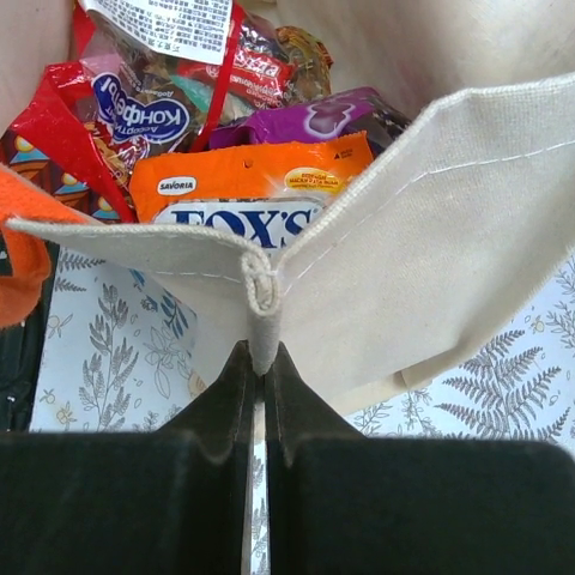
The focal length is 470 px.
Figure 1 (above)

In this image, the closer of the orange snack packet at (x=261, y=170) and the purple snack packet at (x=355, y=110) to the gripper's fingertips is the orange snack packet.
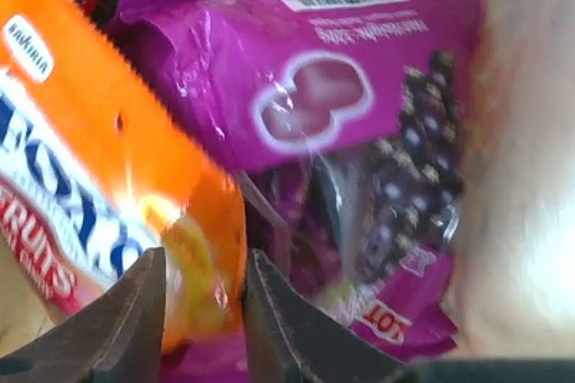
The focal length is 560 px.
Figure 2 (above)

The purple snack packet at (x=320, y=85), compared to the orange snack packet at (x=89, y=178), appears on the right side in the image.
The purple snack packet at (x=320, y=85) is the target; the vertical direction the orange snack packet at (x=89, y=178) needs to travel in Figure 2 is up.
